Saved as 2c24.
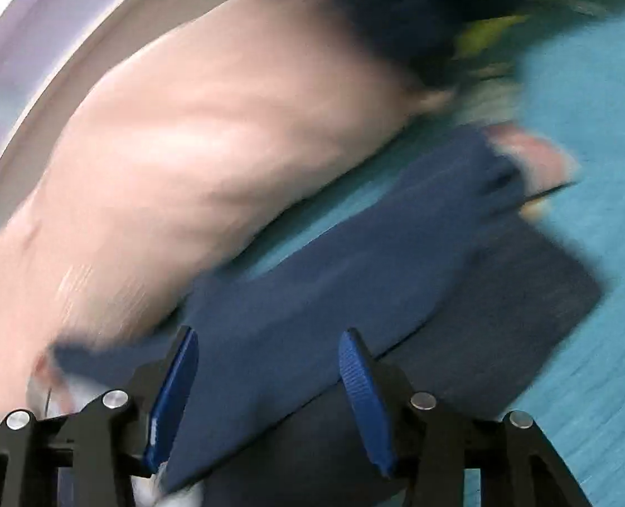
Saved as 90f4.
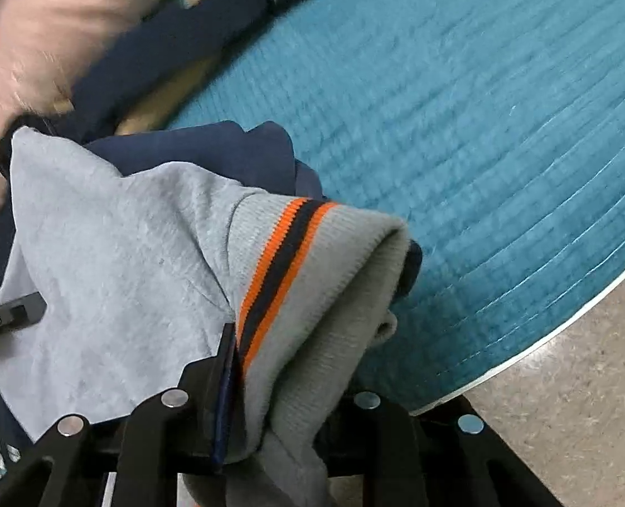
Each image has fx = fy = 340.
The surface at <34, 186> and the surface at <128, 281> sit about 0.11 meters from each other.
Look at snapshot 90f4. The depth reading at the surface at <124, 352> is 0.14 meters.
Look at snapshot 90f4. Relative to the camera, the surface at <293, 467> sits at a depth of 0.07 meters.
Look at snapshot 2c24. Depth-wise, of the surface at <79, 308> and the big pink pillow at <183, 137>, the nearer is the big pink pillow at <183, 137>.
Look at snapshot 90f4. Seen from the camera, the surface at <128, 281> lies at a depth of 0.14 meters.
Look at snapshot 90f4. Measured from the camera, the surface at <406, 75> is 0.20 meters away.
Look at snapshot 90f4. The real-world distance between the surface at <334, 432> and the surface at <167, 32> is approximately 0.37 meters.
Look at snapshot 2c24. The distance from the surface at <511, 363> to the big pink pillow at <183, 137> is 0.29 meters.
